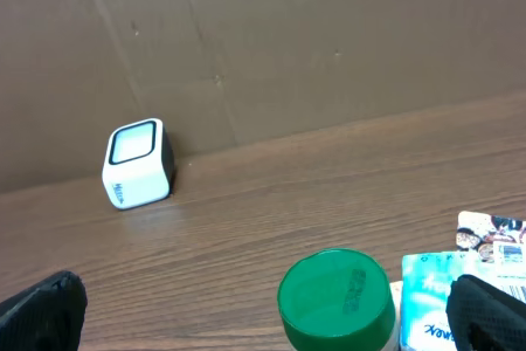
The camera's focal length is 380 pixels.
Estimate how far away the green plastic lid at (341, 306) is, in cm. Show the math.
Physical size ≈ 6.3 cm
Opposite edges: (278, 306), (393, 306)
Size in pixels = 393 - 278 = 115 px
Distance from the camera = focal length · physical size / size in pixels = 380 · 6.3 / 115 = 20.8 cm
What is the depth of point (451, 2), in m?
0.523
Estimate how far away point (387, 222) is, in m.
0.383
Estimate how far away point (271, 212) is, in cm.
45.4
